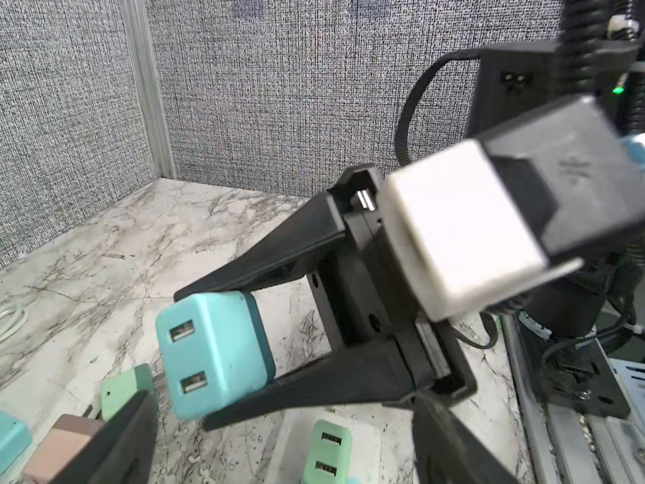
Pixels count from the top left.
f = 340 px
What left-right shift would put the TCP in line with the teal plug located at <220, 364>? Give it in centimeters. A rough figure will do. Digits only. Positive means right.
-2

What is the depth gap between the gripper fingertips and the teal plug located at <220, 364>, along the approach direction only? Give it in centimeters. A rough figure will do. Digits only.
3

